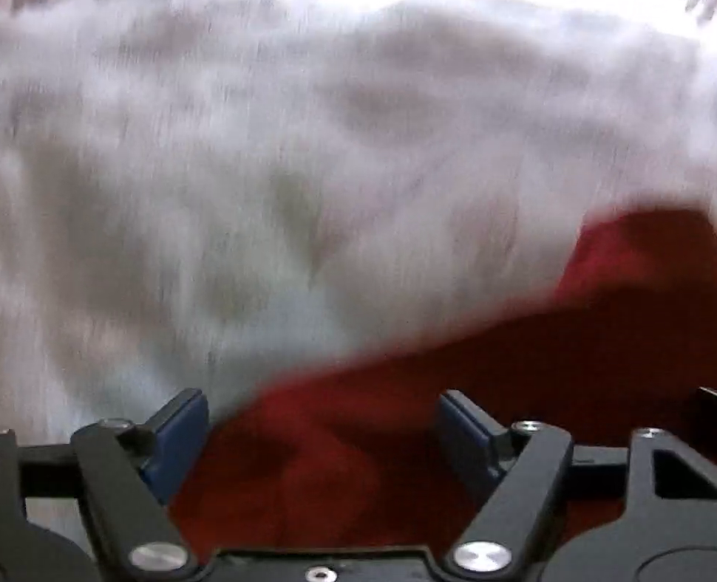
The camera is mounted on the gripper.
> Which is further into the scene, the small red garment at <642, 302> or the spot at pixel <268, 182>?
the spot at pixel <268, 182>
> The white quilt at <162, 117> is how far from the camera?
31.2 cm
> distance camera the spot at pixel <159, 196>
25.2 cm
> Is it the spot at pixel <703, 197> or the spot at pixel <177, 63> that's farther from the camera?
the spot at pixel <177, 63>
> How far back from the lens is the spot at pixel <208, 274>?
21.8 cm
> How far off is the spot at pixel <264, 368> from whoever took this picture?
18.7 cm
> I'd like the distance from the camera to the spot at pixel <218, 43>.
41.9 cm
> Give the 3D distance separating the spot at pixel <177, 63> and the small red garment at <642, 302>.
36.3 cm
